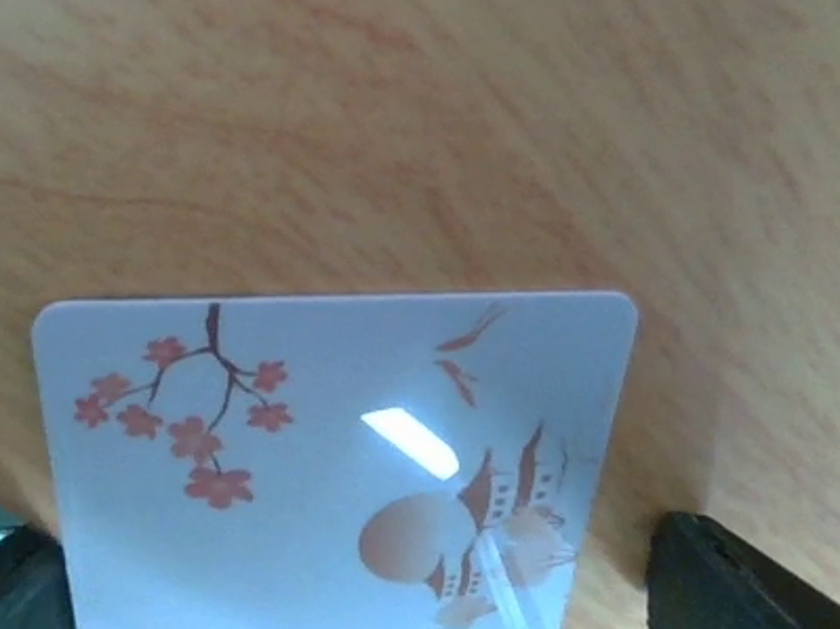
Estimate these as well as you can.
1. Say the move that gets the fingers lined up with the white blossom-printed VIP card. Use a full sentence.
To center the white blossom-printed VIP card on the tool axis, the gripper moves 0.2 in to the left and 0.7 in up.
